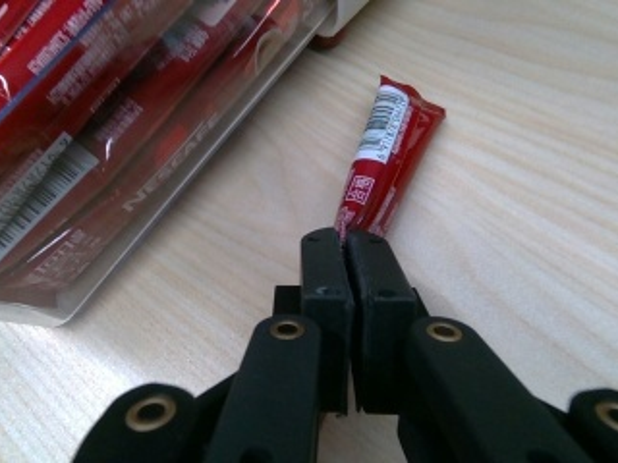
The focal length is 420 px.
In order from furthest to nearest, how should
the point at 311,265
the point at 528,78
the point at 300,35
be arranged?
the point at 528,78 → the point at 300,35 → the point at 311,265

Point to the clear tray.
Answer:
(180, 190)

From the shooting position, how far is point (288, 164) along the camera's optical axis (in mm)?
147

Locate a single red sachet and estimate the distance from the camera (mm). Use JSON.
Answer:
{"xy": [387, 153], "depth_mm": 116}

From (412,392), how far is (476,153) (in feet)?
0.336

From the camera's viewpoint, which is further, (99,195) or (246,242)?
(246,242)

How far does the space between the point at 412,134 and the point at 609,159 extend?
74 mm

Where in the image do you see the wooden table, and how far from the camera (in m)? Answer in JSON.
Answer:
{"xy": [566, 211], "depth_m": 0.135}

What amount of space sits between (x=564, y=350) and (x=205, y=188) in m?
0.120

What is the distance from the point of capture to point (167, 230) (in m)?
0.137

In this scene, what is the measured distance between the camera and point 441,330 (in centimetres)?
7.1

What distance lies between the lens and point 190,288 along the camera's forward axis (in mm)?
128

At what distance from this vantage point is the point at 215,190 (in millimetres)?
143

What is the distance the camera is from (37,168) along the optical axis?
86 mm

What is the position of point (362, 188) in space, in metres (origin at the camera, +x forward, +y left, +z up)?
(0.113, -0.014, 0.012)

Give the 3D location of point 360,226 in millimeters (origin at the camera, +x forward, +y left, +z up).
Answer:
(112, -13, 1)

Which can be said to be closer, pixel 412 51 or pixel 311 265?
pixel 311 265

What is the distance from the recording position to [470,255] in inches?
5.11

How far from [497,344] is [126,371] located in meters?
0.105

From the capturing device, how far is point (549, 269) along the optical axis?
0.127 m
